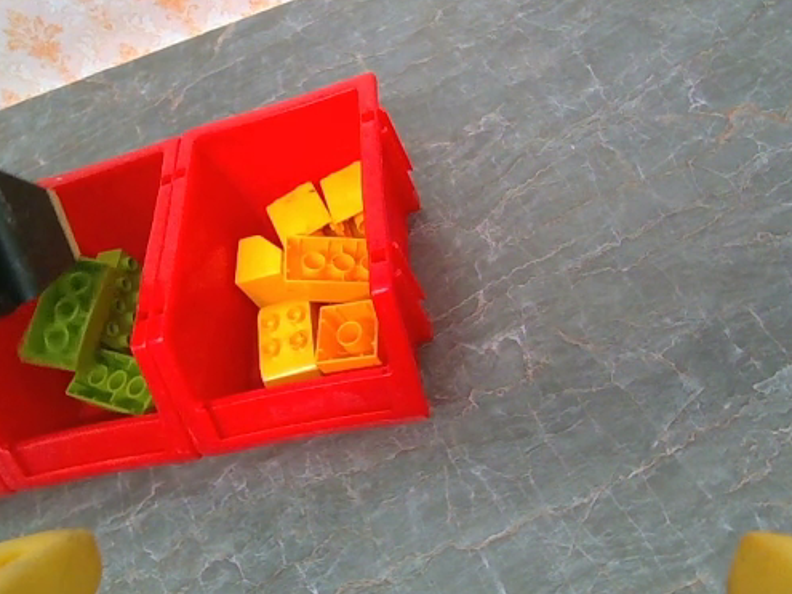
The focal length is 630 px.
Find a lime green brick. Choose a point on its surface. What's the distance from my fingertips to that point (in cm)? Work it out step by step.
Where the fingertips would meet: pixel (417, 561), depth ≈ 9.3 cm
Lime green brick: pixel (111, 383), depth ≈ 36.2 cm
Forward = object depth - fingertip depth = 36.2 - 9.3 = 26.9 cm
Right of the fingertips ≈ -17.7 cm
Down from the fingertips ≈ -0.2 cm
Distance = √(forward² + right² + down²) = √(26.9² + (-17.7)² + (-0.2)²) = 32.2 cm
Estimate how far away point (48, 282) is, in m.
0.271
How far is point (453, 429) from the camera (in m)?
0.311
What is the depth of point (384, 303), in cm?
27.4
